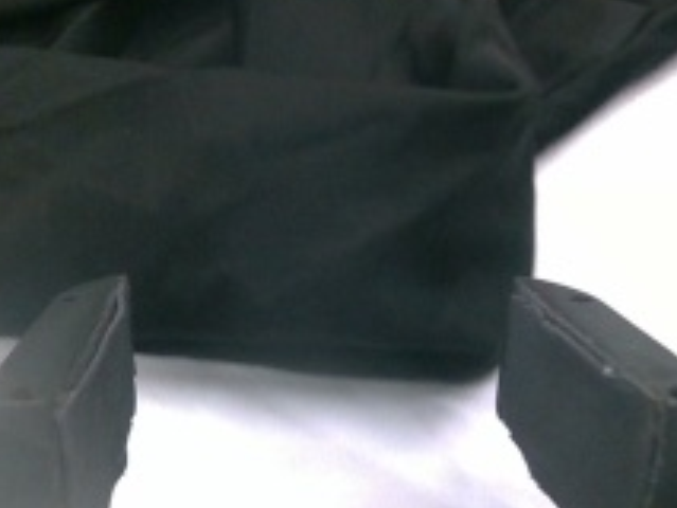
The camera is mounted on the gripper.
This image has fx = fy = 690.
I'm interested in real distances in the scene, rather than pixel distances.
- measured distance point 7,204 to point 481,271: 3.0 in
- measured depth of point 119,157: 4.2 in
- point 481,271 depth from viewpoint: 4.3 in
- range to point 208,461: 4.7 in
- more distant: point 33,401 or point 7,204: point 7,204
